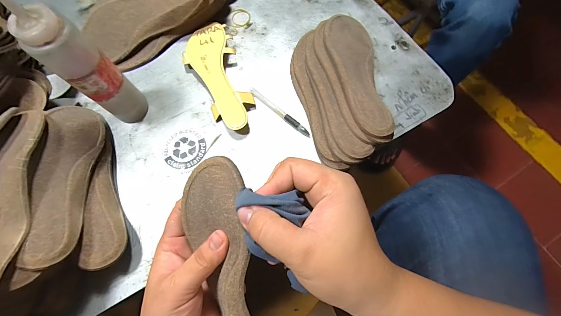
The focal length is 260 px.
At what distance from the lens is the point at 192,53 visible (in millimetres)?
469

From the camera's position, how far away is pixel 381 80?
18.00 inches

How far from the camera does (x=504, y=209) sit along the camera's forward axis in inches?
12.18

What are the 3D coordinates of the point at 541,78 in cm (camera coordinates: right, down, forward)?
(102.0, -31.2, 102.5)

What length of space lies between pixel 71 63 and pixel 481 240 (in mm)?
514

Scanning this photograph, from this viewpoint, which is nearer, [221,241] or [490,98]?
[221,241]

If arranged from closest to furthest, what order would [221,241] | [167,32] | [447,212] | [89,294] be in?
[221,241] < [447,212] < [89,294] < [167,32]

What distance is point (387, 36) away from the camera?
486mm

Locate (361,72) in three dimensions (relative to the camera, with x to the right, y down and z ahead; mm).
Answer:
(131, -137, 423)

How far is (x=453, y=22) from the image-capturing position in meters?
0.49

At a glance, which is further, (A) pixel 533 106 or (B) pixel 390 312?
(A) pixel 533 106

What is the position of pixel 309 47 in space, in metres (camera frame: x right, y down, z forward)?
(0.050, -0.191, 0.454)

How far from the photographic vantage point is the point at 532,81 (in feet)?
3.44

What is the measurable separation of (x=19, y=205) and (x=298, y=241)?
0.34 metres

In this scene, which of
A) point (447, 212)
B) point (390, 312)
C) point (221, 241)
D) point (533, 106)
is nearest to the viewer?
point (390, 312)

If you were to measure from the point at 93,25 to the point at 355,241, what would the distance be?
0.55 m

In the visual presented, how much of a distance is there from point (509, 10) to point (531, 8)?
982 millimetres

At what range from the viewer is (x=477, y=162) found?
87.2 cm

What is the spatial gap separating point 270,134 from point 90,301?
34.8cm

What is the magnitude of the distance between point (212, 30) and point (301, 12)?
0.18m

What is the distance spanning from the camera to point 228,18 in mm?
514

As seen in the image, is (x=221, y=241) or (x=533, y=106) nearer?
(x=221, y=241)

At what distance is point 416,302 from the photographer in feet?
0.67
